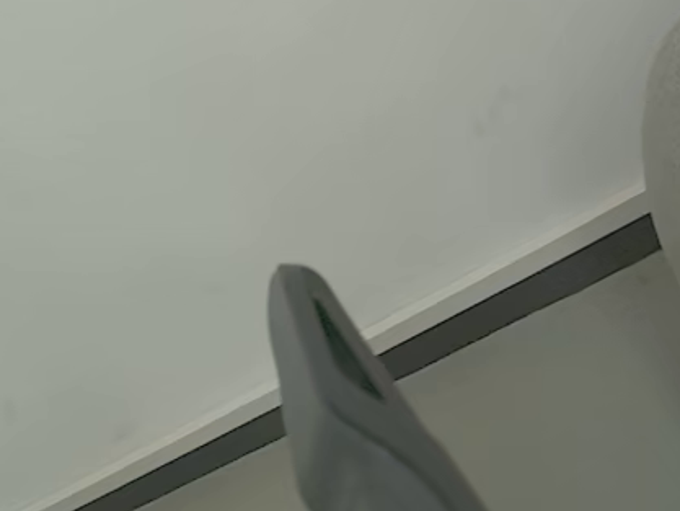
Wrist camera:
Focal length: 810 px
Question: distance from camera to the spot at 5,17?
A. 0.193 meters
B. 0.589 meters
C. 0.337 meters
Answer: B. 0.589 meters

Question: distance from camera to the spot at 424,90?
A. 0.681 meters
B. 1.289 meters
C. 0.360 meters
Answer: A. 0.681 meters

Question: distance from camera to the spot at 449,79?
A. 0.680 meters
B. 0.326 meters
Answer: A. 0.680 meters

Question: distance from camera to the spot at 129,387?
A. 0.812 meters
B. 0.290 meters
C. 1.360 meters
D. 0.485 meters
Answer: A. 0.812 meters

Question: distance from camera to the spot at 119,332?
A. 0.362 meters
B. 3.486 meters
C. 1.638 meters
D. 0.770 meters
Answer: D. 0.770 meters

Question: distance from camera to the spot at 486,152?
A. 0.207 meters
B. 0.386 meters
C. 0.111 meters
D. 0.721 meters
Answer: D. 0.721 meters

